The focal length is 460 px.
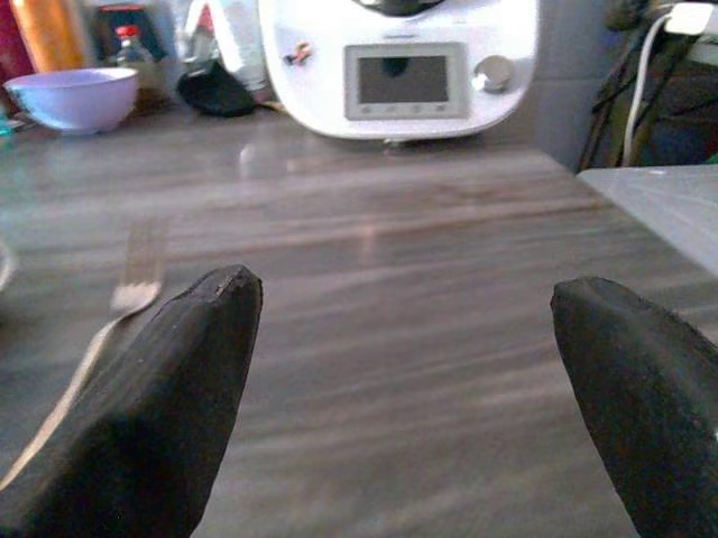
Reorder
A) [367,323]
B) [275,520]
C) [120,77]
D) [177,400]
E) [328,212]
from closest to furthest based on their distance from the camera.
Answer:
[177,400]
[275,520]
[367,323]
[328,212]
[120,77]

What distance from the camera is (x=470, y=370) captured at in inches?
7.34

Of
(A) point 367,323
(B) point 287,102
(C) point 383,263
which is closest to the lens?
(A) point 367,323

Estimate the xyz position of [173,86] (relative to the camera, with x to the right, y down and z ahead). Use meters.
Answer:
(-0.257, -0.242, 0.632)

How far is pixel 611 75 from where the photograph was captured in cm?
64.8

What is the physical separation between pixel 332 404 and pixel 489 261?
13.5 cm

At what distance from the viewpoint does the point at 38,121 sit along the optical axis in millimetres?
556

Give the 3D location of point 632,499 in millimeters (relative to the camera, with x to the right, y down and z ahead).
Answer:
(44, 38, 72)

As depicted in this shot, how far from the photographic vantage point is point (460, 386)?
0.179m

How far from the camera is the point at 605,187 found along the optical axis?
1.222 ft

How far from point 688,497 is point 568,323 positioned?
3.9 cm

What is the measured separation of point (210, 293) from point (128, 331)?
0.514ft

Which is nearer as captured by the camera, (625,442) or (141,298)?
(625,442)

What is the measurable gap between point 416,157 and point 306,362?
0.938 ft

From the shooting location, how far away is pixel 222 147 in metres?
0.481

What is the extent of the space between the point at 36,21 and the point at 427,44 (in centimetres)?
48.0

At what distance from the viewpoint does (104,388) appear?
61mm

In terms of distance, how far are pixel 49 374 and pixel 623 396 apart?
21.1 cm

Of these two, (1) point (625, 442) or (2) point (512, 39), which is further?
(2) point (512, 39)

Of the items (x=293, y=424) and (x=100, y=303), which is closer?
(x=293, y=424)

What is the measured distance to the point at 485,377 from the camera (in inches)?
7.22

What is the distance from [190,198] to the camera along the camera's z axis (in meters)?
0.360

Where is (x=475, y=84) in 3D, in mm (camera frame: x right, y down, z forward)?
(113, -171, 440)
